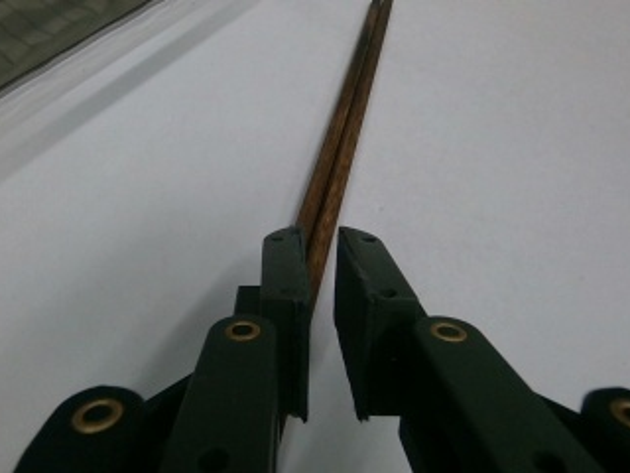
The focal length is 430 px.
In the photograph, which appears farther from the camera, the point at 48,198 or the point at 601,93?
the point at 601,93

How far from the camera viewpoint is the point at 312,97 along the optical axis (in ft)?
0.561

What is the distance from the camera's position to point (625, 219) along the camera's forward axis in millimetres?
163

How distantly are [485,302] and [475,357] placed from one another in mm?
81

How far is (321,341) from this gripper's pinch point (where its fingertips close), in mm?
24

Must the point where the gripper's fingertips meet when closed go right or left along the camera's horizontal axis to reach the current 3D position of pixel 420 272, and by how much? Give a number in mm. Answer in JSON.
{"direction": "right", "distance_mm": 33}

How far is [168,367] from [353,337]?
5.7 cm

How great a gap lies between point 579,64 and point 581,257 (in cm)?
10.6

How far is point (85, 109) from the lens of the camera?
0.152 m

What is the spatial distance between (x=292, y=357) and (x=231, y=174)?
8.9 centimetres

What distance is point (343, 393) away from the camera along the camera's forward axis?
0.384ft

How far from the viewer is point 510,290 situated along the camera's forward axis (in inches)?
5.57

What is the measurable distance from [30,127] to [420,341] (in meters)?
0.151

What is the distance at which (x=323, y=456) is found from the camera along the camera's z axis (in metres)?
0.109

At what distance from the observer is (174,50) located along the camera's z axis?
0.569 ft

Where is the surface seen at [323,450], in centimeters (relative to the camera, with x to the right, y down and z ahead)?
(0.2, 5.5, 10.9)

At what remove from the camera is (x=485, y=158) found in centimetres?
16.8

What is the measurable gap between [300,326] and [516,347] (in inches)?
3.45

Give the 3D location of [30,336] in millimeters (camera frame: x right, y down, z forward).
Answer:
(-78, 27, 111)

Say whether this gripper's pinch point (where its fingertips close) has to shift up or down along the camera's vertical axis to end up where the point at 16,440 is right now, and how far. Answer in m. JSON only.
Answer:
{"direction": "down", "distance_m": 0.043}

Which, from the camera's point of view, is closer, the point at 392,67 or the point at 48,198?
the point at 48,198

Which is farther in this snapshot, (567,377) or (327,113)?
(327,113)

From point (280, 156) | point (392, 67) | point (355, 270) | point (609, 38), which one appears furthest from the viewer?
point (609, 38)

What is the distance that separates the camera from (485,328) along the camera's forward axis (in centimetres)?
13.3

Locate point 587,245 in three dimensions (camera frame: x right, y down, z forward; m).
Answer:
(0.094, 0.003, 0.155)

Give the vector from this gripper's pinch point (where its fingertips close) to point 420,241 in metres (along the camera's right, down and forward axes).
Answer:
(0.034, -0.006, 0.031)

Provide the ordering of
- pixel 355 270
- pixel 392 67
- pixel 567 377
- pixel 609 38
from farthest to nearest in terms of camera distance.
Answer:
1. pixel 609 38
2. pixel 392 67
3. pixel 567 377
4. pixel 355 270
